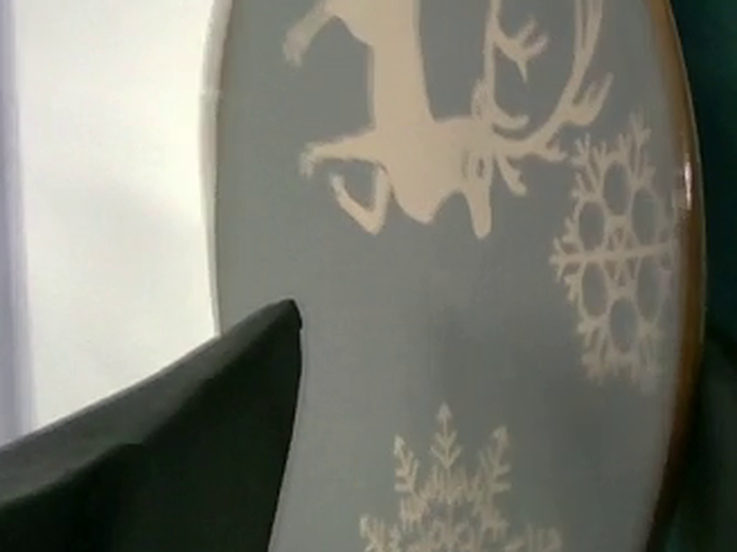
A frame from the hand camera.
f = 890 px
Any idea how far the grey-green deer plate at (436, 221) is from the spot at (3, 541), in metres?
Answer: 0.166 meters
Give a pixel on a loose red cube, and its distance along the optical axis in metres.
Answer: No loose red cube in view, so I can't say.
